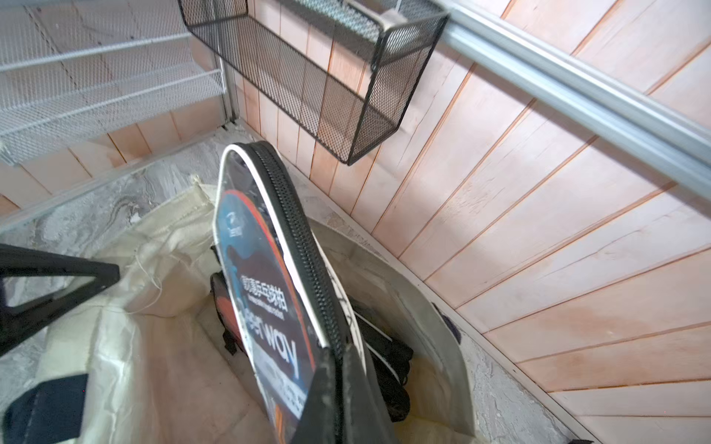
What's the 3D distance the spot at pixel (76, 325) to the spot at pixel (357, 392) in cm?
23.9
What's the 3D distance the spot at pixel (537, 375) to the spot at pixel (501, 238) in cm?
27.5
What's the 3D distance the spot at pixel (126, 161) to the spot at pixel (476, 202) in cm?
67.4
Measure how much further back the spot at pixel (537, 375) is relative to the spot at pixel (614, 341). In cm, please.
11.3
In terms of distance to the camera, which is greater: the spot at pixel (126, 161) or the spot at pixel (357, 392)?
spot at pixel (126, 161)
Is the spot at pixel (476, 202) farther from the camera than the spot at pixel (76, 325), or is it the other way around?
spot at pixel (476, 202)
